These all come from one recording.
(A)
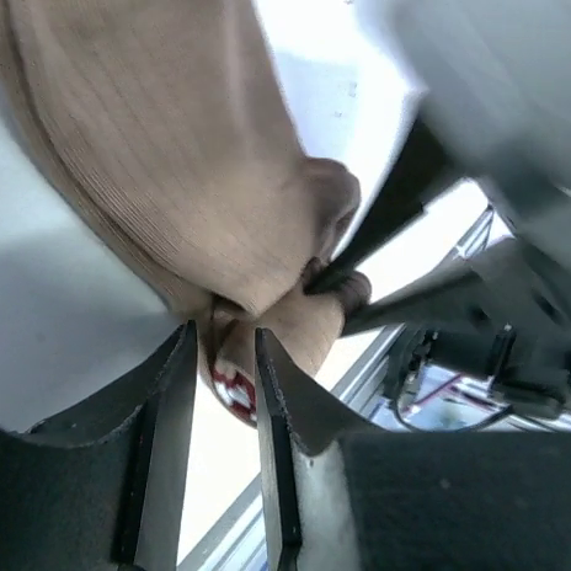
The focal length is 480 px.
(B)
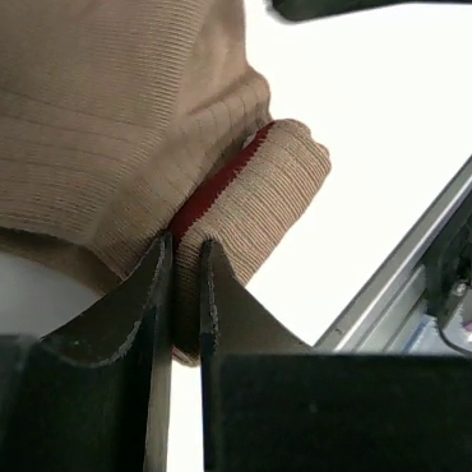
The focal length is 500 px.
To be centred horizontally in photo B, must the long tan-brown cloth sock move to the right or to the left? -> right
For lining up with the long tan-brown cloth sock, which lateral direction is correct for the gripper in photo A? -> left
